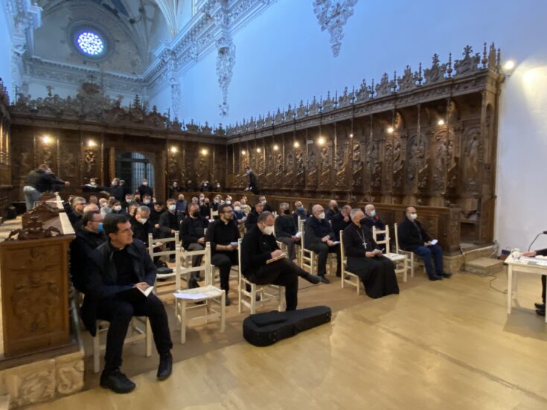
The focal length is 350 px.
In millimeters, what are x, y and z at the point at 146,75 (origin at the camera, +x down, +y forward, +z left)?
(-10389, 29098, 10044)

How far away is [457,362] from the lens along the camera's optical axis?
116 inches

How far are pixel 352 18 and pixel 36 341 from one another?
11.7 metres

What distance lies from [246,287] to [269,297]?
470 millimetres

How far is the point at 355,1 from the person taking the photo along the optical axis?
35.8 ft

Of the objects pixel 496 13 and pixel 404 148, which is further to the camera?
pixel 404 148

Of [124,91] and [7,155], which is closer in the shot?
[7,155]

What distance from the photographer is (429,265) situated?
18.1 ft

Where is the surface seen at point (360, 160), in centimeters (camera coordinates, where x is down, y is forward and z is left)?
(-131, 1019, -260)

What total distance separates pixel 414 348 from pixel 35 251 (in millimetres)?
3154

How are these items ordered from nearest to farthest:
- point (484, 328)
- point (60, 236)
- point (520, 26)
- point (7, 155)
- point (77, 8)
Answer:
point (60, 236)
point (484, 328)
point (520, 26)
point (7, 155)
point (77, 8)

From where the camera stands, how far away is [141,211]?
5.29 meters

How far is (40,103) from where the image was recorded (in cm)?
1335

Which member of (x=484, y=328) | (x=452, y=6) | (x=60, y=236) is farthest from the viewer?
(x=452, y=6)

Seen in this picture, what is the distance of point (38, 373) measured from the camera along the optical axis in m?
2.53

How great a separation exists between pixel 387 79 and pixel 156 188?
9983 millimetres

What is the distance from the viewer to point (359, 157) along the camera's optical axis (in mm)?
10235

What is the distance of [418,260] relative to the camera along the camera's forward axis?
20.7 ft

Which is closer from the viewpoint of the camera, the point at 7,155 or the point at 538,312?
the point at 538,312

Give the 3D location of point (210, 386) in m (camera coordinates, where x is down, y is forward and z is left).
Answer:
(1.36, 2.72, 0.46)

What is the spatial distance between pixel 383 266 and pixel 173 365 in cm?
290

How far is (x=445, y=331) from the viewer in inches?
140

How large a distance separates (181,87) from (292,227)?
794 inches
